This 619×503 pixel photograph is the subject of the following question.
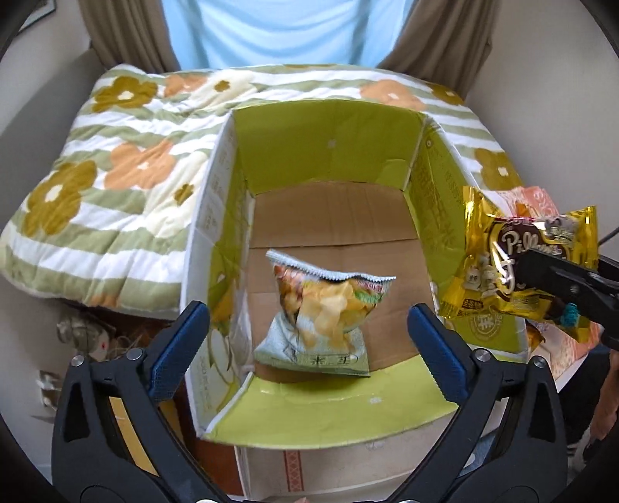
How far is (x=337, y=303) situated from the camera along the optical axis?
191mm

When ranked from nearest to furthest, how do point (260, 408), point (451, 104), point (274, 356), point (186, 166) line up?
1. point (260, 408)
2. point (274, 356)
3. point (186, 166)
4. point (451, 104)

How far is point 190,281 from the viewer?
0.15m

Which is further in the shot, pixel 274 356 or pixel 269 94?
pixel 269 94

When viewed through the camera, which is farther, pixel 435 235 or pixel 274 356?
pixel 435 235

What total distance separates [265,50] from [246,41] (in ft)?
0.42

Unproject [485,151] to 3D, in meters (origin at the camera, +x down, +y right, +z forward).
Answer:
(-0.378, 0.772, 0.784)

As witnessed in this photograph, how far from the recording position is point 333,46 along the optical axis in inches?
42.11

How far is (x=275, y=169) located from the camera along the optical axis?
12.90 inches

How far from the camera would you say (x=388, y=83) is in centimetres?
95.4

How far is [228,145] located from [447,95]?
1.37 metres

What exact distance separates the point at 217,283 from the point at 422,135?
32.7 centimetres

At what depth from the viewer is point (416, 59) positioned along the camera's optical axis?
3.425ft

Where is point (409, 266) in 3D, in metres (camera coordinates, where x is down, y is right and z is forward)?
(0.039, 0.139, 0.312)

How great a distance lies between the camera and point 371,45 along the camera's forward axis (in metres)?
1.04

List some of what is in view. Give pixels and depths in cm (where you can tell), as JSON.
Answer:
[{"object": "green-lined cardboard box", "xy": [329, 147], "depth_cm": 32.2}, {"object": "chips bag", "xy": [325, 310], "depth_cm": 19.0}, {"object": "flowered quilt", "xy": [108, 162]}]

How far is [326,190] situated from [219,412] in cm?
32.0

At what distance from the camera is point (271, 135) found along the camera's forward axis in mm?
286
